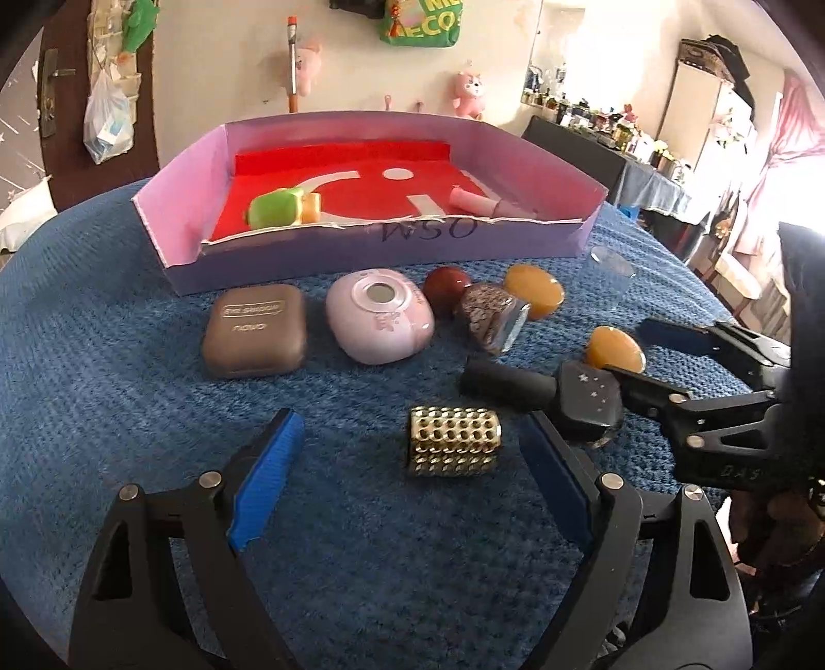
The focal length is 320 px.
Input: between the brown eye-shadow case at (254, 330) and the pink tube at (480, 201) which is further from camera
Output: the pink tube
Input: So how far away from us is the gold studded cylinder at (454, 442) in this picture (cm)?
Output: 9.7 cm
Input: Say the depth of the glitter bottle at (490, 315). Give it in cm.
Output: 14.3 cm
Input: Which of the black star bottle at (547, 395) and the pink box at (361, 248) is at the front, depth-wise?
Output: the black star bottle
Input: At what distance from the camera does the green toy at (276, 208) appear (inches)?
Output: 6.8 in
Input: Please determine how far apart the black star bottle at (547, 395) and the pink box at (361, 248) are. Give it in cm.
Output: 12.0 cm
